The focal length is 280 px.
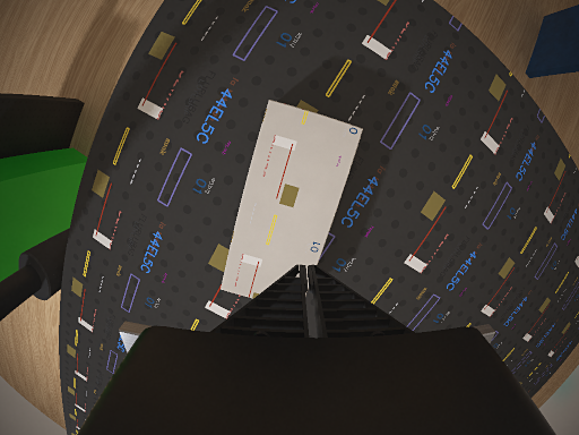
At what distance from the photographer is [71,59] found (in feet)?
3.40

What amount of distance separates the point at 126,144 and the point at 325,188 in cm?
23.4

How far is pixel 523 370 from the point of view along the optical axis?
404 millimetres

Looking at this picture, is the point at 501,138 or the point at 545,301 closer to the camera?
the point at 501,138

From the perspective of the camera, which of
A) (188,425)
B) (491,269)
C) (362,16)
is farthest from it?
(491,269)

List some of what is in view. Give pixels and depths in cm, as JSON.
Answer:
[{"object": "box", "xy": [288, 196], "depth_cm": 25.5}]

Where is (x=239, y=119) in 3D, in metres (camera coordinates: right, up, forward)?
(-0.053, 0.102, 0.275)

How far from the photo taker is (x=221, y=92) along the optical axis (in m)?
0.27

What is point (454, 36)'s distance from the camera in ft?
0.80

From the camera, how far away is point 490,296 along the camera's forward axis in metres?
0.34

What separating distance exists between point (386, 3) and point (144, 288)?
1.523ft

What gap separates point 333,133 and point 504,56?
5.332ft

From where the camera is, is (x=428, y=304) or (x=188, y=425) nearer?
(x=188, y=425)

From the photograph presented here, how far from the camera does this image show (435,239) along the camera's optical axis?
0.31 m

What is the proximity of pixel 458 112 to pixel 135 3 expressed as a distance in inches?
61.42

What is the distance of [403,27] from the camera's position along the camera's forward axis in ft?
0.80

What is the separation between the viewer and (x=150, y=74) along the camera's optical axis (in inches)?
10.17

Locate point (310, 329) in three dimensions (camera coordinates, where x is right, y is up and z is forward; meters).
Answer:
(0.028, -0.147, 0.347)
